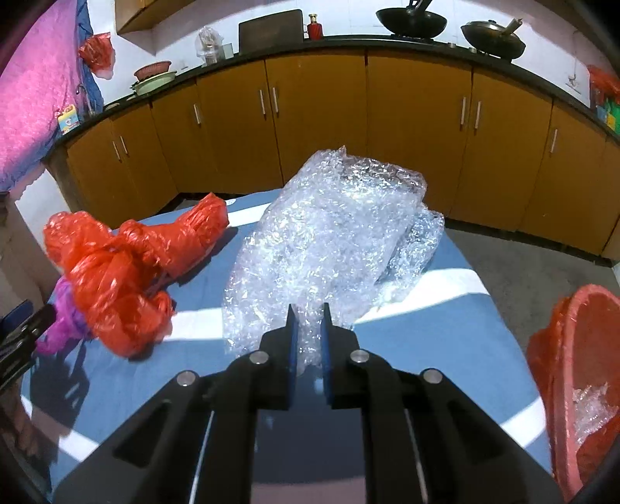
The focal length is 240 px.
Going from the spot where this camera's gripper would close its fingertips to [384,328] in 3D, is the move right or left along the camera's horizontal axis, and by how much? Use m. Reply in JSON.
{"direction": "right", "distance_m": 0.051}

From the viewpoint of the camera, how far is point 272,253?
137 mm

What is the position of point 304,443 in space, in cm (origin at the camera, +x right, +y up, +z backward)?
(-0.2, -10.7, -10.3)

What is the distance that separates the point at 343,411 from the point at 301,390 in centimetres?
2.9

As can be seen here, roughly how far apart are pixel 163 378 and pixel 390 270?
187 mm

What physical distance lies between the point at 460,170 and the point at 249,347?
96.3 centimetres

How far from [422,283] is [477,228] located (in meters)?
1.075

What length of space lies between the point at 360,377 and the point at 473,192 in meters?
1.028

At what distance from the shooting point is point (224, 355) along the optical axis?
0.487 feet

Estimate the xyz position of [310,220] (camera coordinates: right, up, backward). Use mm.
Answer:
(1, 22, -159)

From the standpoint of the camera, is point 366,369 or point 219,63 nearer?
point 366,369

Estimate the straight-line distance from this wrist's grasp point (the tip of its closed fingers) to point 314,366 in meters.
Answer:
0.036

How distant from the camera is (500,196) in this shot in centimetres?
74.4

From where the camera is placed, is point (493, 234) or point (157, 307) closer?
point (157, 307)

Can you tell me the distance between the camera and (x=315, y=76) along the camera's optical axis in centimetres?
69.4

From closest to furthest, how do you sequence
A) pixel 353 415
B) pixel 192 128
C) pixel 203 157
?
pixel 353 415
pixel 192 128
pixel 203 157

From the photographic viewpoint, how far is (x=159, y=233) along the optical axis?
175 mm

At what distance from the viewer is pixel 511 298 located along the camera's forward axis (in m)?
0.658

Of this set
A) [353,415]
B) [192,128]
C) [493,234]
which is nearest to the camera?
[353,415]

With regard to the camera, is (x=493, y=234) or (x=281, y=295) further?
(x=493, y=234)

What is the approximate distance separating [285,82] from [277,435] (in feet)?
3.233

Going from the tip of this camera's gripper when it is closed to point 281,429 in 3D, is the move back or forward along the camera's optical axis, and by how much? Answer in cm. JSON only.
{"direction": "back", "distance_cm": 1.9}

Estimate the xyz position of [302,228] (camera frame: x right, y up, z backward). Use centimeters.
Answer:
(-0.4, 1.5, -15.2)

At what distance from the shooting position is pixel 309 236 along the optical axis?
0.146 metres

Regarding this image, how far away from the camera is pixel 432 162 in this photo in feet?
2.571

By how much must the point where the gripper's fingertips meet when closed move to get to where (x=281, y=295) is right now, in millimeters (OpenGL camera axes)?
(-16, 13, -1)

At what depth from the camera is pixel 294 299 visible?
0.127 m
